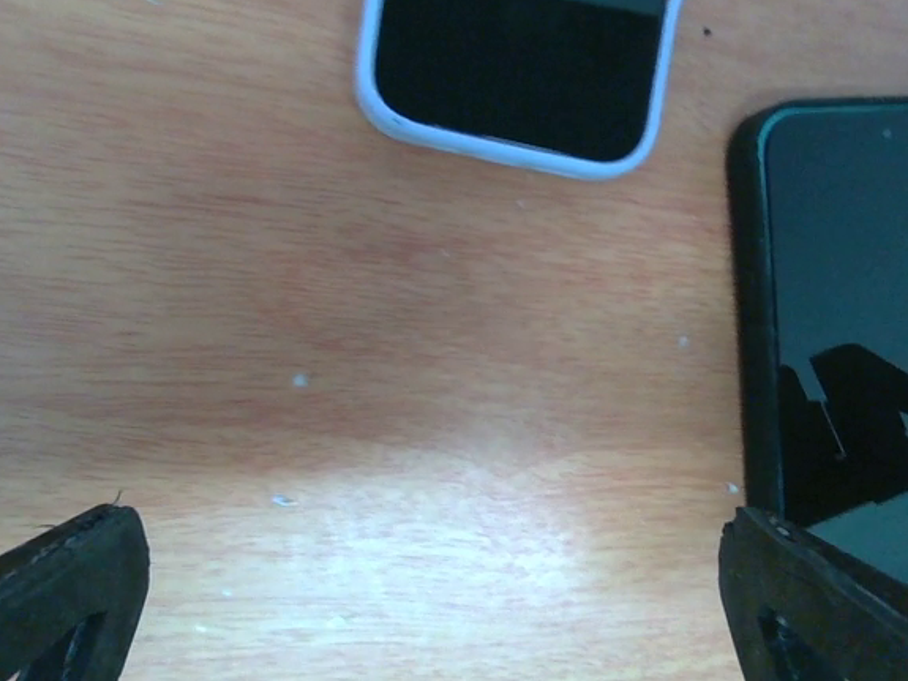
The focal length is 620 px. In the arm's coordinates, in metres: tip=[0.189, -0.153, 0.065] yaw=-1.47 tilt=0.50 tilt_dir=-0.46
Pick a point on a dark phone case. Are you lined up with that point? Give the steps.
Dark phone case: pixel (766, 471)
Going straight down, the gripper lands at: (367, 454)
Gap right in the image ≈ 0.111 m
Gap up in the image ≈ -0.009 m
Image right, in the arm's axes = (cos(yaw), sin(yaw)) = (cos(-1.47), sin(-1.47)) = (0.101, -0.995)
Image up, in the arm's axes = (-sin(yaw), cos(yaw)) = (0.995, 0.101)
Move = gap right × image right + gap up × image up = 0.111 × (0.101, -0.995) + (-0.009) × (0.995, 0.101) = (0.002, -0.111) m
New position = tip + move = (0.189, -0.153) + (0.002, -0.111) = (0.191, -0.264) m
Length of the move = √(0.002² + (-0.111)²) = 0.111 m
Lined up (within 0.02 m)? 0.111 ≥ 0.02, so no
